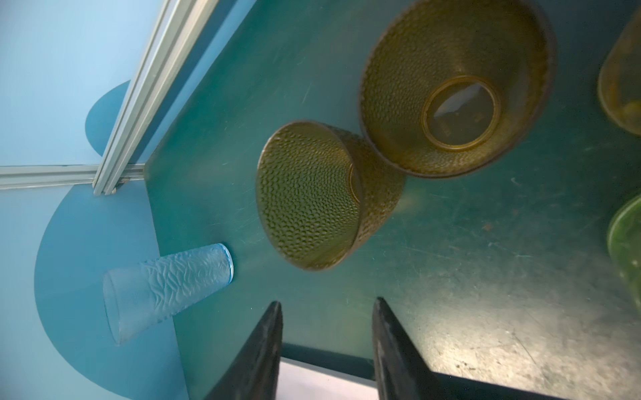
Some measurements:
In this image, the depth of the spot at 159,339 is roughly 53.8 cm.
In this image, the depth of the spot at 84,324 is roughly 47.5 cm.
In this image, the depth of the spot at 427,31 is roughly 11.0 cm.
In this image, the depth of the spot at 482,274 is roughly 15.6 cm.
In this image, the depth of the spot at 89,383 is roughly 46.0 cm.
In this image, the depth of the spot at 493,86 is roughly 14.0 cm.
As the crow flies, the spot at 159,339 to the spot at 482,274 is 69.4 cm.
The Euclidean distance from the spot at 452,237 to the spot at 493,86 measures 9.8 cm.
